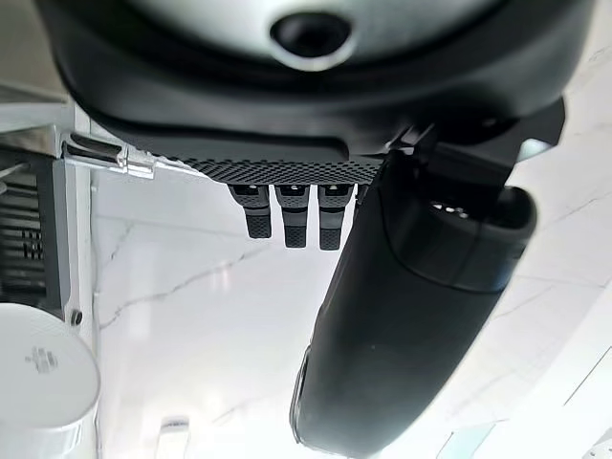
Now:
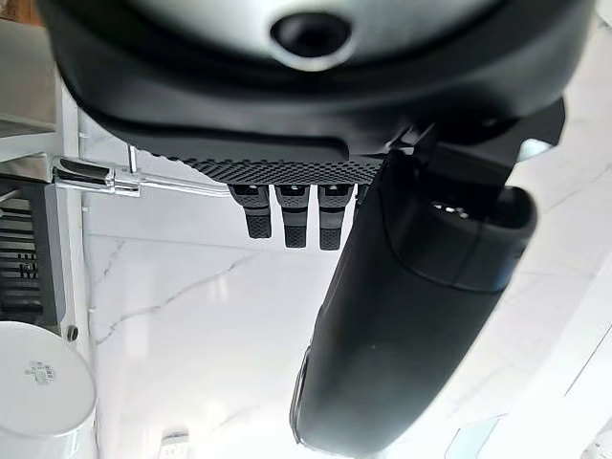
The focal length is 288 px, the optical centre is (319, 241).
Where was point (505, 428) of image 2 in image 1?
[503, 434]
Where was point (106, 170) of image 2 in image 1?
[118, 148]
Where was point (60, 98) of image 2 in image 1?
hidden
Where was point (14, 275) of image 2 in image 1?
[18, 255]
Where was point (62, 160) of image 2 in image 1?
[73, 134]
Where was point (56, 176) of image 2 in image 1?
[66, 151]
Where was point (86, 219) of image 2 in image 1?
[95, 199]
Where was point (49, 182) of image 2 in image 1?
[58, 157]
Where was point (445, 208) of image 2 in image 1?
on the gripper
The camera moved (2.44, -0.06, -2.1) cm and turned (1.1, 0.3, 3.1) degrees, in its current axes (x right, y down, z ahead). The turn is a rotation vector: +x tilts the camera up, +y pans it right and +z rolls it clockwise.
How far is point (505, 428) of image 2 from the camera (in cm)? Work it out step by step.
Match in image 1: (503, 434)
Lens distortion: small
Without the rotation = (503, 434) rotated by (-1.1, -0.3, -3.1) degrees = (514, 431)
Shift in x = 514 - 505 = 9 px, too small to triangulate
Depth: about 123.7 cm
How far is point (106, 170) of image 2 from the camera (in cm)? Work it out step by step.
Match in image 1: (118, 148)
Lens distortion: small
Without the rotation = (118, 148) rotated by (-1.1, -0.3, -3.1) degrees = (112, 165)
Shift in x = 112 - 106 = 6 px, too small to triangulate
Depth: about 39.0 cm
